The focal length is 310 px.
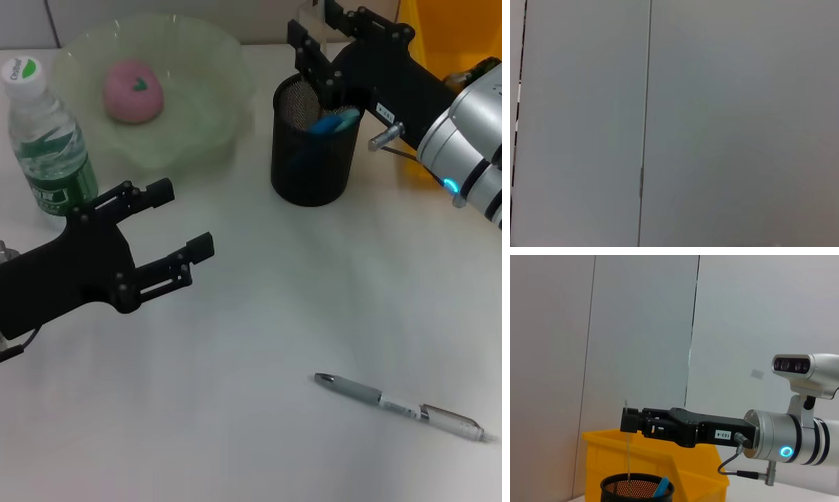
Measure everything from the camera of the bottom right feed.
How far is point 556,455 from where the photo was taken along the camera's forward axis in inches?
20.80

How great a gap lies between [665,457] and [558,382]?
0.718ft

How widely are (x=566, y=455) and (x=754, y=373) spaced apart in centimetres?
52.4

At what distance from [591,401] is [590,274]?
23.2cm

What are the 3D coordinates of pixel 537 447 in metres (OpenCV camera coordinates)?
(-0.209, 0.105, 0.494)

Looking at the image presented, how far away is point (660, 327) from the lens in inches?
30.82

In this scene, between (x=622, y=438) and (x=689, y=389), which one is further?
(x=689, y=389)

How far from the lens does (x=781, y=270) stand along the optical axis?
2.702 ft

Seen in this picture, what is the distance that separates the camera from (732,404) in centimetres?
86.5

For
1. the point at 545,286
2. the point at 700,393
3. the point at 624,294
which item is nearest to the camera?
the point at 545,286

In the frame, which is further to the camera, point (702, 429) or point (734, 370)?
point (734, 370)

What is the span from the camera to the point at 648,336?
738 mm

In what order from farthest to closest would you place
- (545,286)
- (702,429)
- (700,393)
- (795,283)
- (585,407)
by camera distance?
(700,393) → (795,283) → (585,407) → (545,286) → (702,429)

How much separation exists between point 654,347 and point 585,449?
0.300 m

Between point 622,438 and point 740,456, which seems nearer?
point 622,438

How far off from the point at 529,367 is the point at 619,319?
0.226 metres

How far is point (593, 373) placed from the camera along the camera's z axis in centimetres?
58.9

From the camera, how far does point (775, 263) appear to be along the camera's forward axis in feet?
2.725

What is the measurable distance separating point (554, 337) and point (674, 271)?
1.415 ft

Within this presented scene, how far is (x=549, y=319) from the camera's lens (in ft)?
1.629

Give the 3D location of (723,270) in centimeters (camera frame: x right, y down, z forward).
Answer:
(14.8, -31.1, 89.8)

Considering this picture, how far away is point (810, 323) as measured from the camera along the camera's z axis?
2.574 feet

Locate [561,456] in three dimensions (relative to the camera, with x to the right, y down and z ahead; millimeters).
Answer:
(-187, 130, 537)
